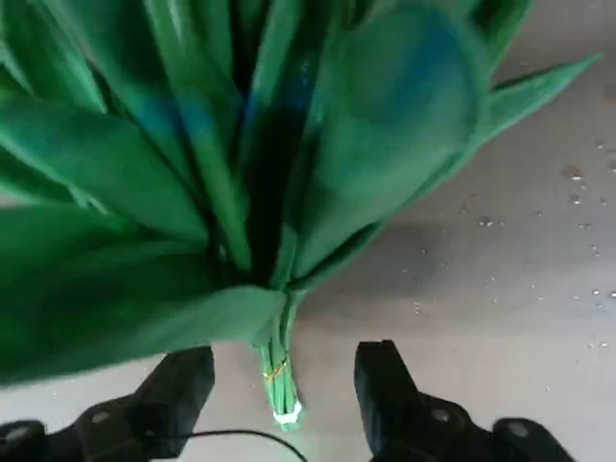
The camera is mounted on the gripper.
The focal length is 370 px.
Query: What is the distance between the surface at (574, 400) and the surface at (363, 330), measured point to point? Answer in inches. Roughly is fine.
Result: It's about 6 inches.
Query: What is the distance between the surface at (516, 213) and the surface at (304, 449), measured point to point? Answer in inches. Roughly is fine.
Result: It's about 11 inches.
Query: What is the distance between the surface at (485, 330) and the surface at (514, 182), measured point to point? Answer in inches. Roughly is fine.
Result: It's about 4 inches.
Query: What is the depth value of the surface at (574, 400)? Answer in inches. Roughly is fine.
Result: 9 inches from the camera.
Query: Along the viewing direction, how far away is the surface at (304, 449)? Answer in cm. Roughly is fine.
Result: Maybe 32 centimetres.
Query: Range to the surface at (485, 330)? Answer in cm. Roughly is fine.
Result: That's 19 centimetres.
